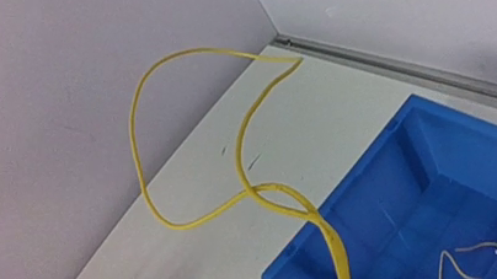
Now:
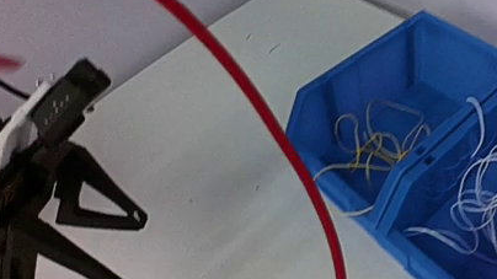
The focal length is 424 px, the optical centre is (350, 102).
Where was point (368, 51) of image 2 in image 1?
[345, 188]
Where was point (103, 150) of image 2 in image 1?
out of view
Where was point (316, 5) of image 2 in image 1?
[293, 86]
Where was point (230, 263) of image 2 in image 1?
out of view
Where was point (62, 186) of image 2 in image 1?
moved
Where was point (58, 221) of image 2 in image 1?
out of view
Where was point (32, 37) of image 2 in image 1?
out of view
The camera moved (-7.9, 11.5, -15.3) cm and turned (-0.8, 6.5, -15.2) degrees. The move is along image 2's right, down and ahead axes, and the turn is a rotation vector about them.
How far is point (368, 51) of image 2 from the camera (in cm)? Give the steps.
Match in image 1: (345, 188)
Lens distortion: small
Corrected for the turn = (345, 188) rotated by (0.8, -6.5, 15.2) degrees = (275, 172)
Disparity in y = 172 - 51 = 121 px
Pixels from centre = 172 - 102 = 70 px
Depth = (focal length * move down - pixels from centre * move ahead) / disparity = (424 * 11.5 - 70 * (-15.3)) / 121 = (4876 - (-1071)) / 121 = 5947 / 121 = 49.1 cm
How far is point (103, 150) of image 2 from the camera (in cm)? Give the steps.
Match in image 1: out of view, so can't triangulate
Depth ~ 55.0 cm
